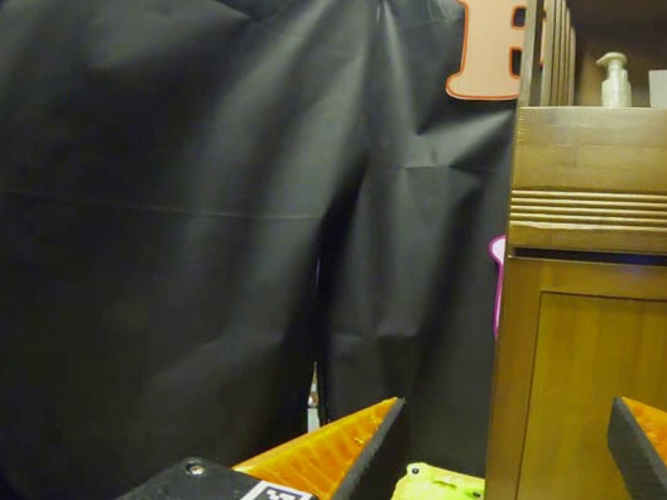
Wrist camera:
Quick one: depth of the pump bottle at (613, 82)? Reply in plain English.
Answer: In camera coordinates, the pump bottle at (613, 82) has a depth of 41.9 cm.
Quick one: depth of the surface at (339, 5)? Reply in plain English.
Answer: In camera coordinates, the surface at (339, 5) has a depth of 70.9 cm.
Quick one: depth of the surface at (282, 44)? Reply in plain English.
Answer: In camera coordinates, the surface at (282, 44) has a depth of 61.5 cm.
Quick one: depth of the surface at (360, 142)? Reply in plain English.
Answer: In camera coordinates, the surface at (360, 142) has a depth of 72.5 cm.
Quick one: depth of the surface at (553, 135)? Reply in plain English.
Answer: In camera coordinates, the surface at (553, 135) has a depth of 28.8 cm.
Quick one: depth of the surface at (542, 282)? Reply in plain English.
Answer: In camera coordinates, the surface at (542, 282) has a depth of 29.4 cm.
